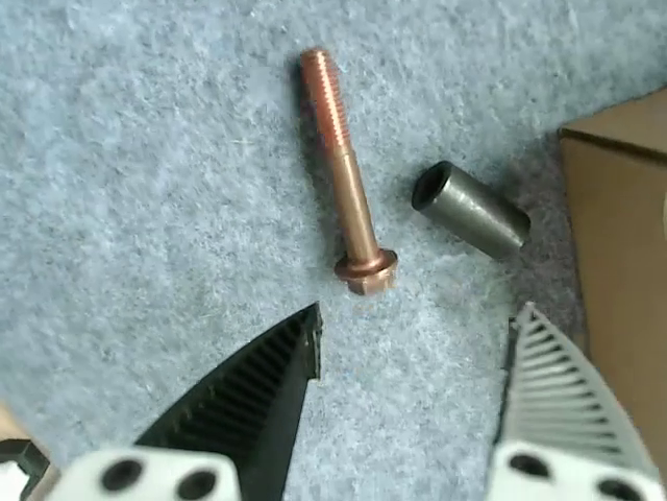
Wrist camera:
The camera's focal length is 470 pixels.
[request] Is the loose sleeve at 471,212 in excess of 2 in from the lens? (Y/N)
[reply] Y.
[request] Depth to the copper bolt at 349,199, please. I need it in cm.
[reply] 14.3 cm.
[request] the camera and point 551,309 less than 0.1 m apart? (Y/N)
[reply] N.
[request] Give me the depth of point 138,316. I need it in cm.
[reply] 15.4 cm.
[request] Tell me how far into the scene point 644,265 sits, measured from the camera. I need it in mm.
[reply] 134 mm.
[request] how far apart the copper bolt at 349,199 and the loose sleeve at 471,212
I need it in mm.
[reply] 37 mm.
